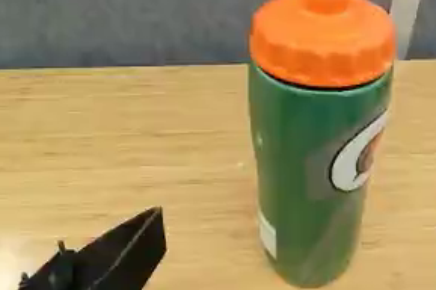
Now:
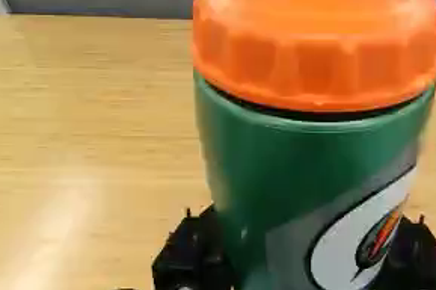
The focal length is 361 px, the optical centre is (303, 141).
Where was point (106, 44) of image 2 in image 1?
out of view
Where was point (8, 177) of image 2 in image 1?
out of view
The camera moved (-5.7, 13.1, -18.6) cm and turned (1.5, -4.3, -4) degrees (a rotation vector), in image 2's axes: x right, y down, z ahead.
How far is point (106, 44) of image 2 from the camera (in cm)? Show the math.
Match in image 1: out of view, so can't triangulate
Depth ~ 62.7 cm
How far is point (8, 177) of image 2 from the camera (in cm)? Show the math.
Match in image 1: out of view, so can't triangulate
Depth ~ 38.9 cm
